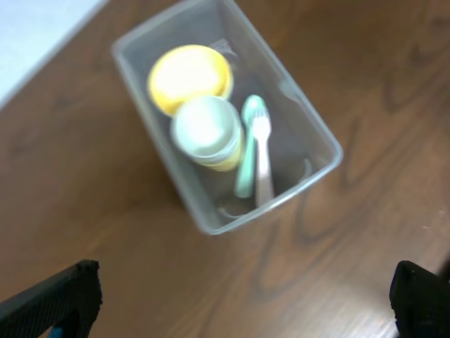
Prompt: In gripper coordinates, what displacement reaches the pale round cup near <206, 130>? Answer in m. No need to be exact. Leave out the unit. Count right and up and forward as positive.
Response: [-0.04, -0.04, 0.27]

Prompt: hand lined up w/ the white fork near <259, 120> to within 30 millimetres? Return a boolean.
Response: False

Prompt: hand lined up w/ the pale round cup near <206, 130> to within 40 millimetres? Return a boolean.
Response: False

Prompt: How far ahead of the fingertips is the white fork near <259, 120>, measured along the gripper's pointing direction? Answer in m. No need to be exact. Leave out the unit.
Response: 0.37

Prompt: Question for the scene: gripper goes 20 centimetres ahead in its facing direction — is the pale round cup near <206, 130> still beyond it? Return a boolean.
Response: True

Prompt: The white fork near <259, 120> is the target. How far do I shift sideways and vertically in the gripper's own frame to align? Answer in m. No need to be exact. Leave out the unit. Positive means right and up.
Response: [0.03, -0.06]

